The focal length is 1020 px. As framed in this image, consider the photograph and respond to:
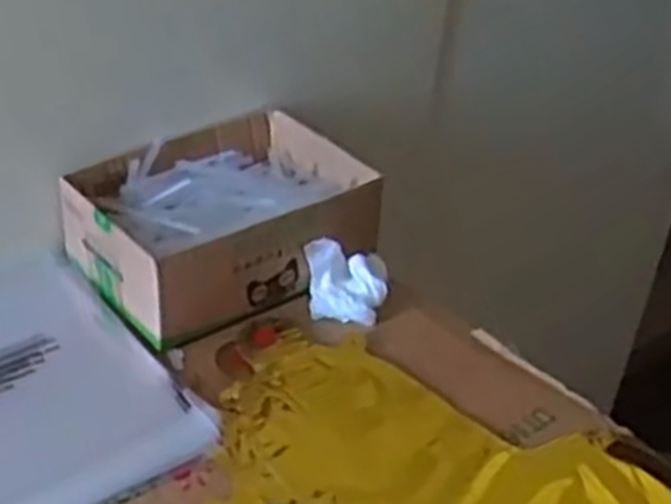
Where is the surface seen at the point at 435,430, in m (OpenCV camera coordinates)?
(0.057, 0.104, 0.605)

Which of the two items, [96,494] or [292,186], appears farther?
[292,186]

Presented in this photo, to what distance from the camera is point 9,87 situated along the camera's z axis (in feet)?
2.28

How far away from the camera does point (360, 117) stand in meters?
0.86

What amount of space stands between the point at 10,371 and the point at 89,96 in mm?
215

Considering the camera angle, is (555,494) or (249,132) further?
(249,132)

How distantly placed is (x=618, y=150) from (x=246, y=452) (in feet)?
2.92

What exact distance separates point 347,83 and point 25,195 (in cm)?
28.2

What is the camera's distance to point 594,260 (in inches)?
54.58

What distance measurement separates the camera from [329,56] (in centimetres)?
81.1

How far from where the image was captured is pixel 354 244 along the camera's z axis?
0.70 m

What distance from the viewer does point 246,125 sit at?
762mm

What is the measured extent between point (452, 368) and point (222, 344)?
0.15 meters

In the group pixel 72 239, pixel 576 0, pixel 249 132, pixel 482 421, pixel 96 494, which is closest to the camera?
pixel 96 494

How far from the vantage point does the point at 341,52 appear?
0.82 m

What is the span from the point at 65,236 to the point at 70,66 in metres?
0.12

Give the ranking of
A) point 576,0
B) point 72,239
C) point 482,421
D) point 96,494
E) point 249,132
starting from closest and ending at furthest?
point 96,494 → point 482,421 → point 72,239 → point 249,132 → point 576,0

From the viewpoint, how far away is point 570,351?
142.4cm

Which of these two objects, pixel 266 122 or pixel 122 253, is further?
pixel 266 122

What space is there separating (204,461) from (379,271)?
205mm

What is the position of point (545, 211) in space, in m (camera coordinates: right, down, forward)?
(0.275, -0.054, 1.380)

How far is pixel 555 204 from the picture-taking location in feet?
4.52

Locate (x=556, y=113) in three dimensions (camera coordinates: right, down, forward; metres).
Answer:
(0.279, -0.178, 1.330)
